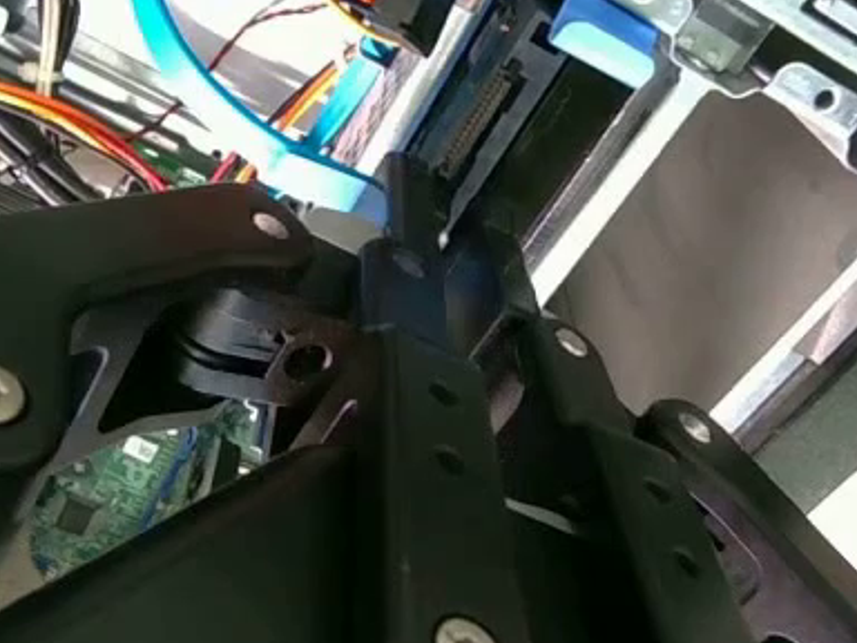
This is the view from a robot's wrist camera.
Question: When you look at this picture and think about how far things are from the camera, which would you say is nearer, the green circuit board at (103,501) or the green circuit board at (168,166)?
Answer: The green circuit board at (168,166).

